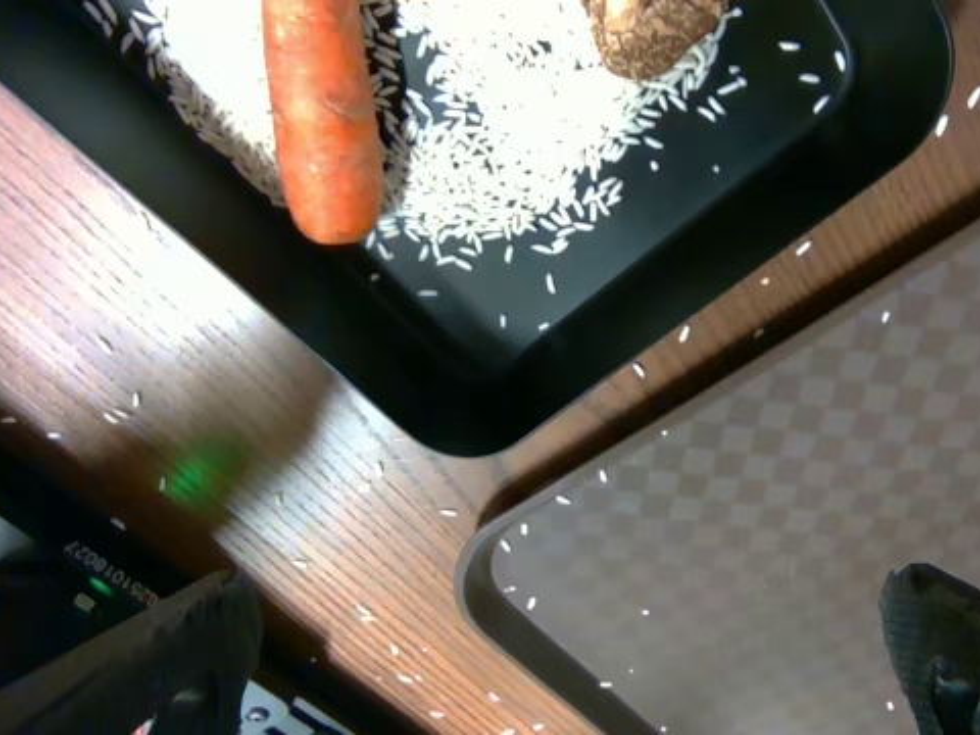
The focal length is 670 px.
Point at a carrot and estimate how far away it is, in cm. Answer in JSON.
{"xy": [319, 88], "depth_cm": 17.4}
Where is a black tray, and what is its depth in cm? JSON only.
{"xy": [470, 380], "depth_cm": 24.2}
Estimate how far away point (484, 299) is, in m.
0.23
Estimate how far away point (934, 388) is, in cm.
25.3
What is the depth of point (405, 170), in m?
0.21
